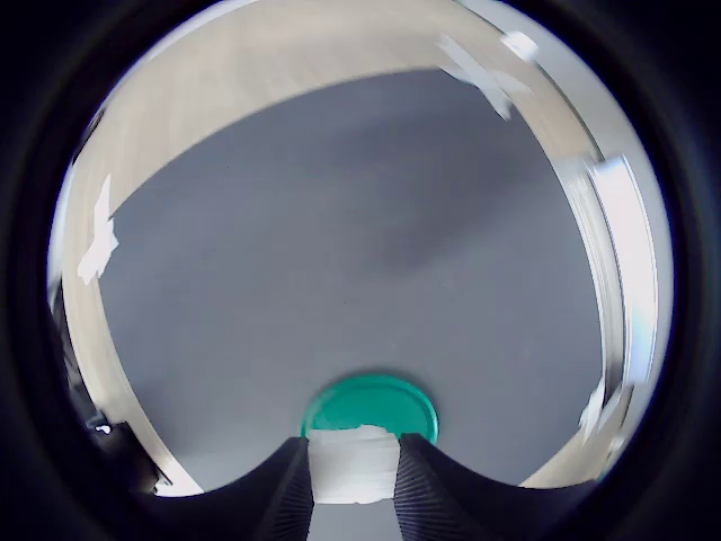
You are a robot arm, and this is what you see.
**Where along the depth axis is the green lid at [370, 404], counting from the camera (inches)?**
6.9 inches.

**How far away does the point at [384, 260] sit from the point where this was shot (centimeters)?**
I'd estimate 18.3 centimeters.

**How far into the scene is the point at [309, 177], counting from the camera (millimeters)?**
Roughly 180 millimeters.

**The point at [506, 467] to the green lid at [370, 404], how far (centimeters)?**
That's roughly 14.8 centimeters.

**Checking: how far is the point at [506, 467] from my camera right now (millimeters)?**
Around 187 millimeters.

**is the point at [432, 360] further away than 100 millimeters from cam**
Yes

